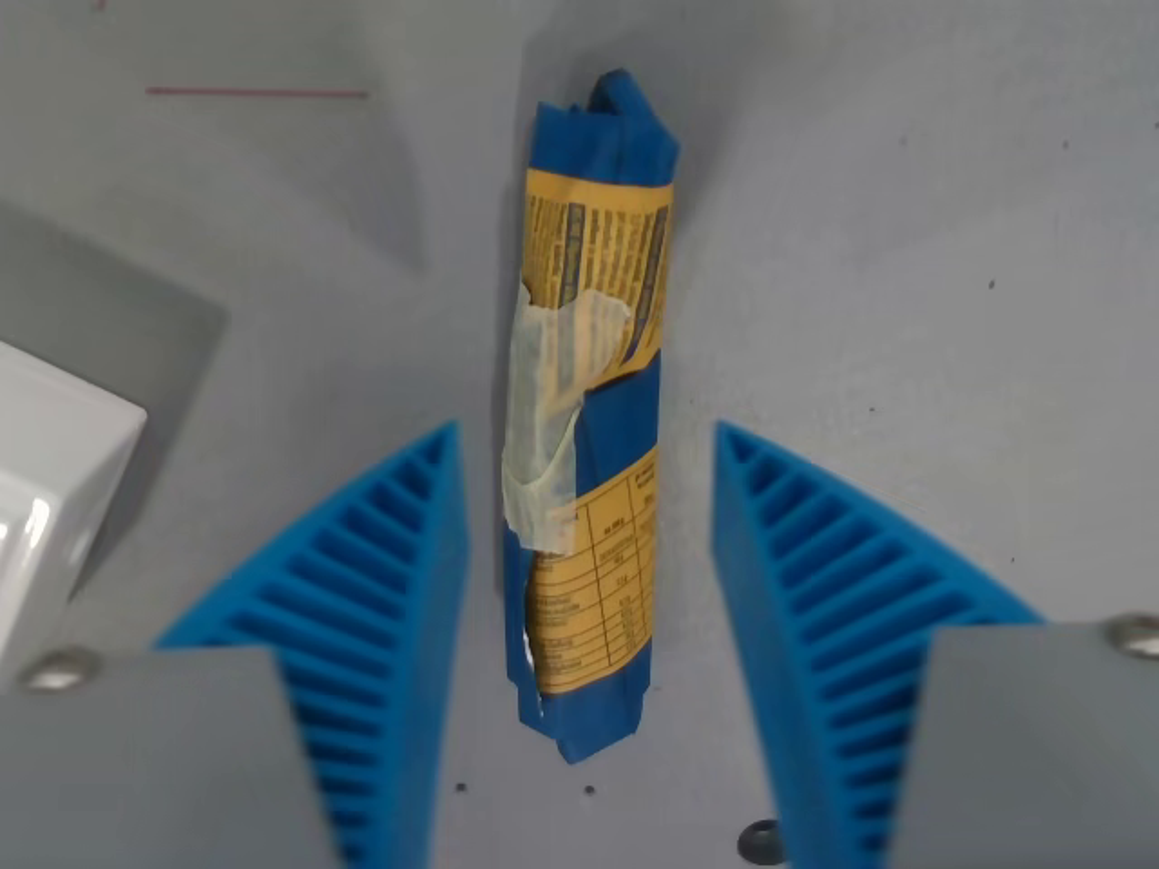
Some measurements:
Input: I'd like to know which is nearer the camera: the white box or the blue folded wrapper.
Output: the blue folded wrapper
